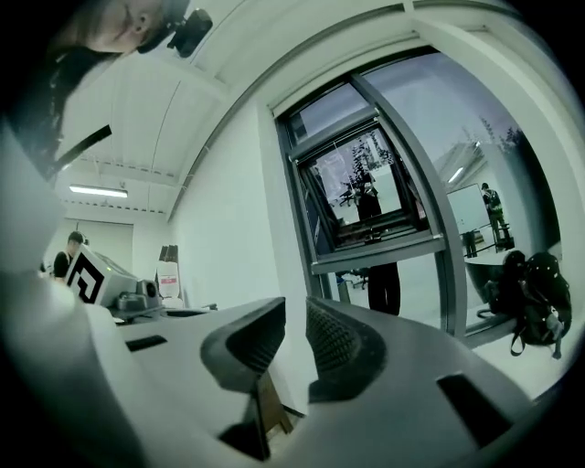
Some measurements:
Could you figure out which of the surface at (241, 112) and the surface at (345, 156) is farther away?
the surface at (241, 112)
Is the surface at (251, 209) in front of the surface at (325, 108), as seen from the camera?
yes
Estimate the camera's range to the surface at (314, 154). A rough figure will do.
about 89cm
